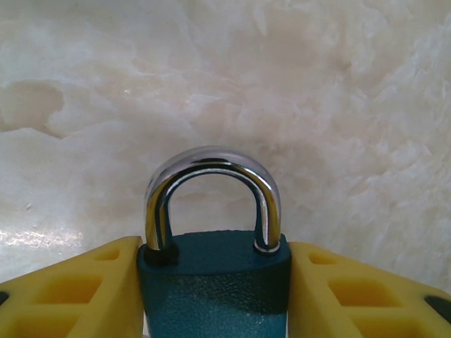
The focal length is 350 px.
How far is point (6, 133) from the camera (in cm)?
16.7
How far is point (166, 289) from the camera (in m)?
0.08
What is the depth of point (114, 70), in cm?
18.4
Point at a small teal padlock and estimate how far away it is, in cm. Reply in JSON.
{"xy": [215, 286], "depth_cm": 8.3}
